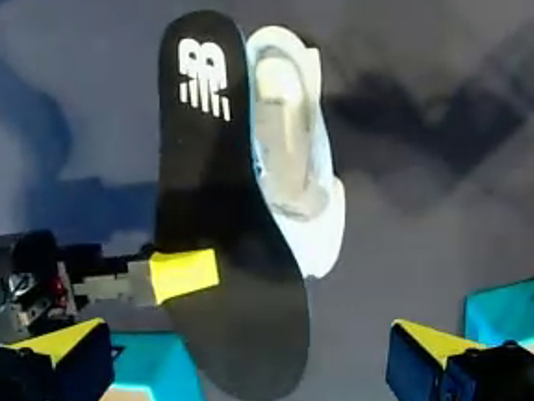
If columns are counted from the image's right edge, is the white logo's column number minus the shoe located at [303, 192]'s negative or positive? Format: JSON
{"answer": "positive"}
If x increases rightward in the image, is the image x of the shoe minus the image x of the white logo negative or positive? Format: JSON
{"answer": "positive"}
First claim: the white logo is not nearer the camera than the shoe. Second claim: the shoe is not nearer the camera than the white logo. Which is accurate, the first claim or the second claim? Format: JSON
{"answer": "the second claim"}
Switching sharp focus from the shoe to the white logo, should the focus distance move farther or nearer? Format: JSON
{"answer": "nearer"}
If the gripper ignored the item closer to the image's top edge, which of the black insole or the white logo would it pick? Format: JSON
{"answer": "the black insole"}
